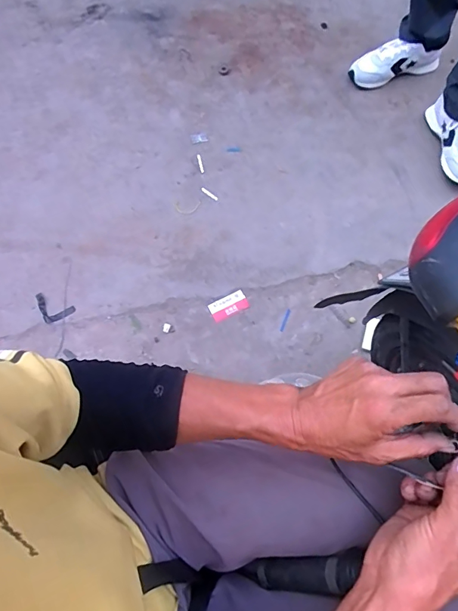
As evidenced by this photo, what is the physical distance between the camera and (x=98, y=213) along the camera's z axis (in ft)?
3.492

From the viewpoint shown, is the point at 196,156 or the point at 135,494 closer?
the point at 135,494

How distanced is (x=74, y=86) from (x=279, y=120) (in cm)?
58.9

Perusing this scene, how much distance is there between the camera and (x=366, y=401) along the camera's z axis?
0.346 metres

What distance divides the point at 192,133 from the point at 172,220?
0.261 metres

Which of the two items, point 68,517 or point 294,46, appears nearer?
point 68,517

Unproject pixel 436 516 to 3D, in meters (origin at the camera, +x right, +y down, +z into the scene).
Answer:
(0.165, 0.168, 0.334)

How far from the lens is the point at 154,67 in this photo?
1.225 meters

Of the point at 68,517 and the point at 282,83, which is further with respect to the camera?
the point at 282,83

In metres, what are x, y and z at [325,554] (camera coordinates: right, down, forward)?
(0.102, 0.264, 0.445)

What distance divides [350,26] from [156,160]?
0.781 meters

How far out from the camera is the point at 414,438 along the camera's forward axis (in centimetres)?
36.2

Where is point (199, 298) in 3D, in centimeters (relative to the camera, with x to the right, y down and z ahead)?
(-7.0, -1.6, 99.9)

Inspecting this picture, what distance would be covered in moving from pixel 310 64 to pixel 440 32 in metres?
0.335

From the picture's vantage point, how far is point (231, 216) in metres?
1.062

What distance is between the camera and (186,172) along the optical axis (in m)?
1.093

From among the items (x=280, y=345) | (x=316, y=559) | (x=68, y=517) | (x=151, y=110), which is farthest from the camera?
(x=151, y=110)

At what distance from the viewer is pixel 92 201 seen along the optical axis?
107.4 centimetres

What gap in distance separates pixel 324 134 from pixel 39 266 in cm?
82.7

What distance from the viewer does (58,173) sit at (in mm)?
1089

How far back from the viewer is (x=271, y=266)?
40.02 inches

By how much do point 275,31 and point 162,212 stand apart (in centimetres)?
75.1

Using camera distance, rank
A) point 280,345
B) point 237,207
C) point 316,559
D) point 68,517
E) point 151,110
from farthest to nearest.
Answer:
point 151,110 > point 237,207 > point 280,345 > point 316,559 > point 68,517
